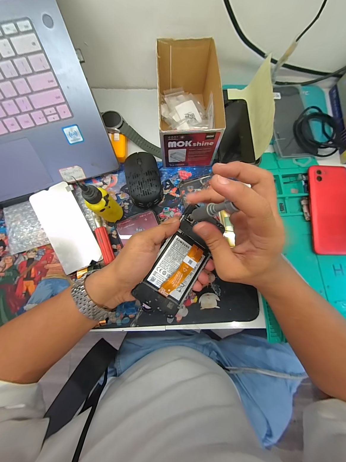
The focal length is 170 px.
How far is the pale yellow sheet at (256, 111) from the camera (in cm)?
30.4
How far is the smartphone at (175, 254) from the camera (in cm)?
24.8
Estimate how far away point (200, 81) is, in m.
0.262
